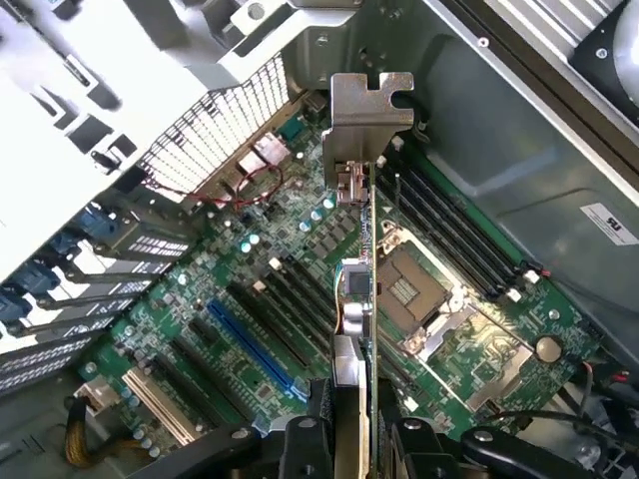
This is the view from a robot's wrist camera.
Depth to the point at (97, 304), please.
Around 261mm.
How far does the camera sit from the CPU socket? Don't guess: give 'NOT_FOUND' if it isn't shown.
Around 316mm.
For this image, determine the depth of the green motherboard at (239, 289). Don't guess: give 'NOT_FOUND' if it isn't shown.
Around 310mm.
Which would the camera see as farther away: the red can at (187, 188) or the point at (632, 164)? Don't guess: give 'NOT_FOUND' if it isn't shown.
NOT_FOUND
